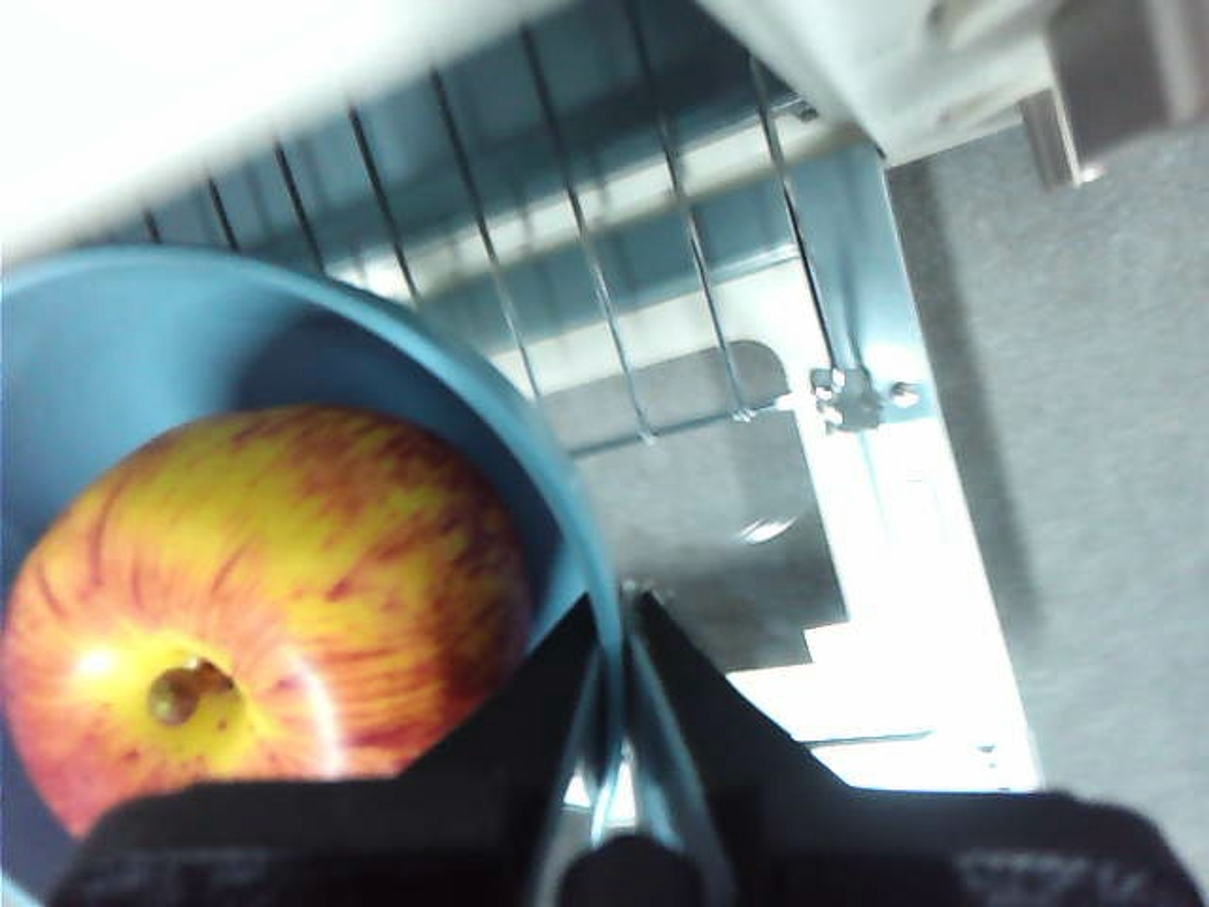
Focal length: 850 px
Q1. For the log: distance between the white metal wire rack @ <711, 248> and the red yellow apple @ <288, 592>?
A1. about 5.7 inches

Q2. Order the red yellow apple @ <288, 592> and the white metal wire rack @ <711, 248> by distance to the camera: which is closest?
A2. the red yellow apple

